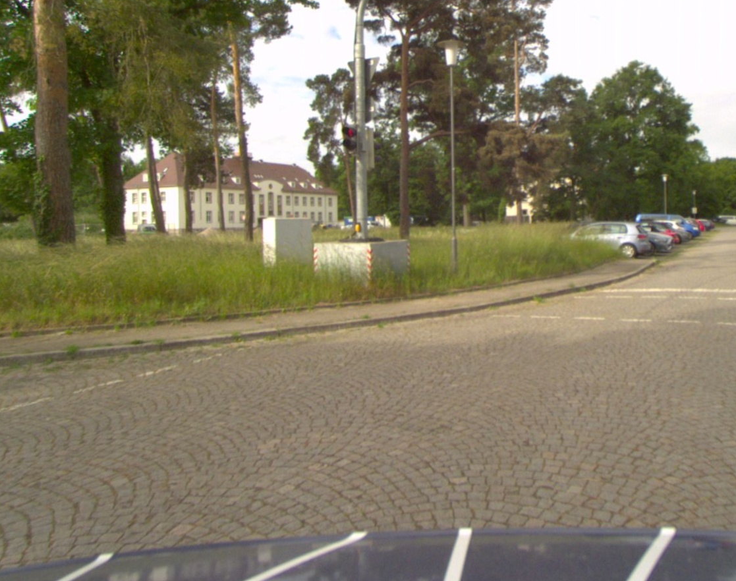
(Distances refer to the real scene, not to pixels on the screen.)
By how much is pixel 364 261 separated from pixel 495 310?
2666mm

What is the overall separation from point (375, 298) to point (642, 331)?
491 cm

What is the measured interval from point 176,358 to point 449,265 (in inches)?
252

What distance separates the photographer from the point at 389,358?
7793mm

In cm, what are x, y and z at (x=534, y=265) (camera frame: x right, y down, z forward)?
(451, -65, 1537)

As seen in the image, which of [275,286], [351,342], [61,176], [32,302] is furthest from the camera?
[61,176]

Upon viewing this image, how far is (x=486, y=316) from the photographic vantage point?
11.0 metres

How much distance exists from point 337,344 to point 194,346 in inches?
76.5

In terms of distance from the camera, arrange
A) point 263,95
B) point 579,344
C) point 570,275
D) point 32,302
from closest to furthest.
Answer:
point 579,344, point 32,302, point 570,275, point 263,95

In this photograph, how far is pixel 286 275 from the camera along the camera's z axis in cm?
1170

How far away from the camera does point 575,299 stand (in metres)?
12.9

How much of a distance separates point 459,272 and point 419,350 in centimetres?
553

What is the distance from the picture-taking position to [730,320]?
924 cm

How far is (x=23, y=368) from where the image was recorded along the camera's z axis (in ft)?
27.1

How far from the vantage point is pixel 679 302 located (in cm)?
1162

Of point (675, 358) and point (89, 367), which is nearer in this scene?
point (675, 358)

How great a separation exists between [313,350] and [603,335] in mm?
4247

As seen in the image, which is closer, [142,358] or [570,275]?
[142,358]

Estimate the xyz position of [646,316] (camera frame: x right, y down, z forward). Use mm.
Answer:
(4993, 485, 10085)

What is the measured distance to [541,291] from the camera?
1386 centimetres

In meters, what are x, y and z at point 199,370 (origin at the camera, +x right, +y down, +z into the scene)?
(-1.95, 0.94, 7.91)

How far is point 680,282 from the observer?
15.2m

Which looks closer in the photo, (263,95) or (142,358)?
(142,358)
